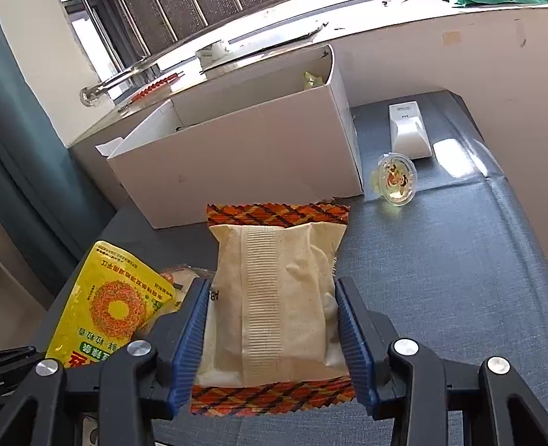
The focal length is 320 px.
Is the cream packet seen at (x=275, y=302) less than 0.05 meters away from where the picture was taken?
No.
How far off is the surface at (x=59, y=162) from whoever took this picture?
Depth: 66.2 centimeters.
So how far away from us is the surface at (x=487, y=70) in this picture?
Roughly 39.5 centimeters from the viewpoint.
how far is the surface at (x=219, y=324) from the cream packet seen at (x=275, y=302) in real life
Just about 2.1 centimeters.
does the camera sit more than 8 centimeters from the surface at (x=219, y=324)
Yes.
